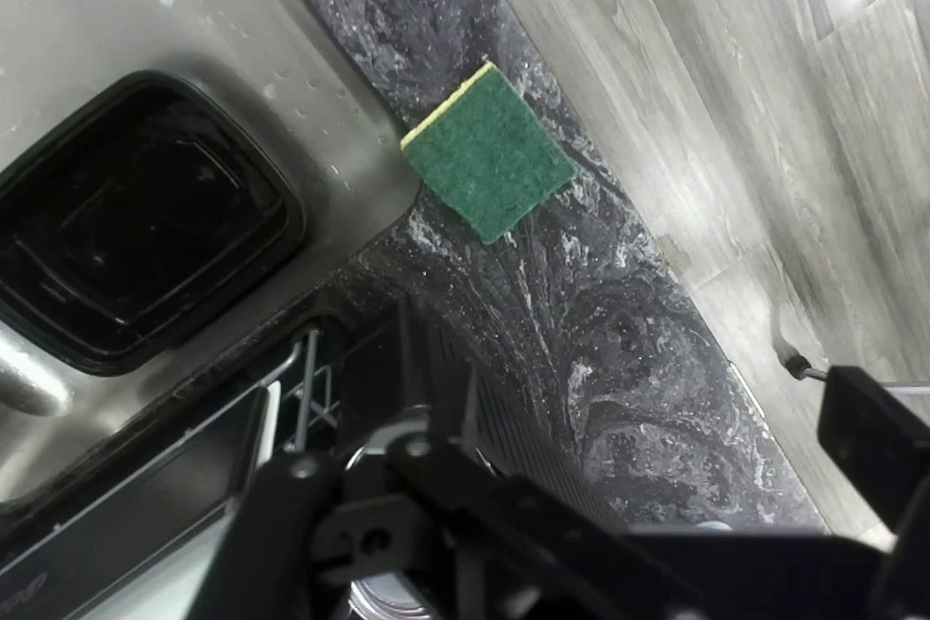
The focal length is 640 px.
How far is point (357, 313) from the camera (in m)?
0.382
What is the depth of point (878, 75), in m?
1.397
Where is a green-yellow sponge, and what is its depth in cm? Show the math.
Location: (492, 154)
Opposite edges: (441, 103), (533, 208)
Span in pixels = sqrt((533 - 441)^2 + (208 - 103)^2) = 140 px
True span ≈ 7.8 cm
Depth = focal length * true span / span in pixels = 640 * 7.8 / 140 = 35.7 cm
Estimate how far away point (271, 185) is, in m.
0.470
